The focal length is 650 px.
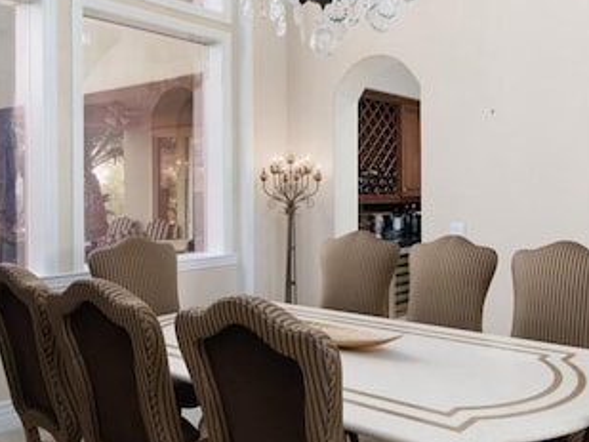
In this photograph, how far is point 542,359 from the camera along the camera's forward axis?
237 centimetres

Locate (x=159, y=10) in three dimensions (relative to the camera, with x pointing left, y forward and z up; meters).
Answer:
(0.96, 4.84, 1.54)

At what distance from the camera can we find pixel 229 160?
533 cm

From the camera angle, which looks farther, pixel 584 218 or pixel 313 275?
pixel 313 275

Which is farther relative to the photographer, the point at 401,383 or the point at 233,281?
the point at 233,281

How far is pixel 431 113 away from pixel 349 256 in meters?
1.44

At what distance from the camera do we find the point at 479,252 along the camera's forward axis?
3213 mm

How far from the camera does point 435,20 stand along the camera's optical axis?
449 cm

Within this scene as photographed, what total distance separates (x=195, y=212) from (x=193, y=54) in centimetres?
127

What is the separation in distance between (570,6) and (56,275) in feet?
12.0

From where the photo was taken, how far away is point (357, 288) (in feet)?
12.0

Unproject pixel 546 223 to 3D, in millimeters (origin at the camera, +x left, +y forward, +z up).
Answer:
(-1629, 3991, -20)

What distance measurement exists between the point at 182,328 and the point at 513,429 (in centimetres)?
92

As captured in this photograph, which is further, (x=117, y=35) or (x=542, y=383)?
(x=117, y=35)

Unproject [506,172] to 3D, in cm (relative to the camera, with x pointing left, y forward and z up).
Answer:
(-142, 417, 33)

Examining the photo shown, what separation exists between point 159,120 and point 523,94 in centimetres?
276

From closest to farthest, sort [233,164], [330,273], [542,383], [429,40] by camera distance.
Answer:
[542,383]
[330,273]
[429,40]
[233,164]

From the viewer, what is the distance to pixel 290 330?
1417 millimetres

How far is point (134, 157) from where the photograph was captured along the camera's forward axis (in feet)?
16.4

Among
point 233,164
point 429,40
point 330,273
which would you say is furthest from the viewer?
point 233,164

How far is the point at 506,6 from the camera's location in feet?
13.5

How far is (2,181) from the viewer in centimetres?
426

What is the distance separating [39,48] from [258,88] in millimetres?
1718
